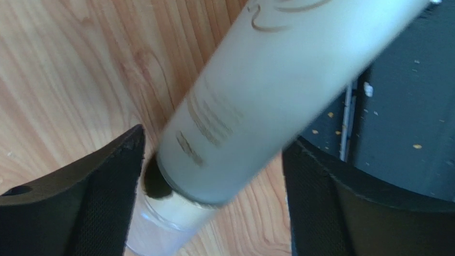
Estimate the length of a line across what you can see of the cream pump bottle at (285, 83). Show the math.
Real span: about 4.0 cm
Endpoints: (230, 28), (317, 115)
Apparent span = sqrt((317 - 230)^2 + (115 - 28)^2) = 123 px
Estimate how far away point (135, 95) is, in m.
0.145
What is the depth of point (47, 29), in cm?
12.3
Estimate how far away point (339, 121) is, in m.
0.157
